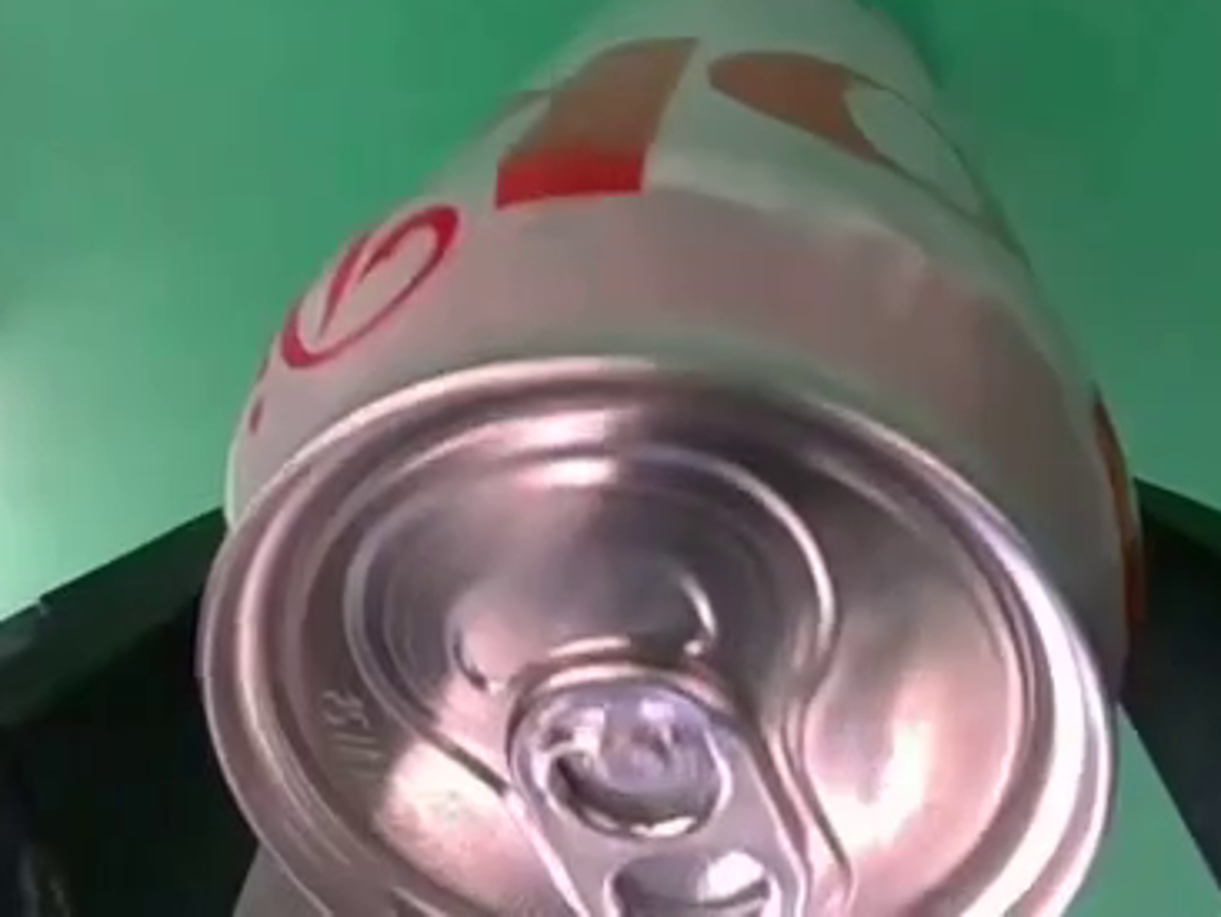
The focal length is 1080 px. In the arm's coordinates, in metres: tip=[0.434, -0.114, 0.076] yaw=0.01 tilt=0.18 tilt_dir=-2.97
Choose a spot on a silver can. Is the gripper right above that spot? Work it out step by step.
Silver can: pixel (672, 551)
Going straight down, the gripper lands at: (712, 515)
Offset right in the image ≈ 0.000 m
Offset up in the image ≈ 0.018 m, ignoring height (the point only appears below the landing spot because of the viewpoint)
Image right, in the arm's axes = (cos(yaw), sin(yaw)) = (cos(0.01), sin(0.01)) = (1.000, 0.010)
Image up, in the arm's axes = (-sin(yaw), cos(yaw)) = (-0.010, 1.000)
Move = offset right * image right + offset up * image up = 0.000 * (1.000, 0.010) + 0.018 * (-0.010, 1.000) = (0.000, 0.018) m
Goal = tip + move = (0.434, -0.114) + (0.000, 0.018) = (0.434, -0.096) m
Length of the move = sqrt(0.000^2 + 0.018^2) = 0.018 m
Lined up (within 0.02 m)? 0.018 < 0.02, so yes
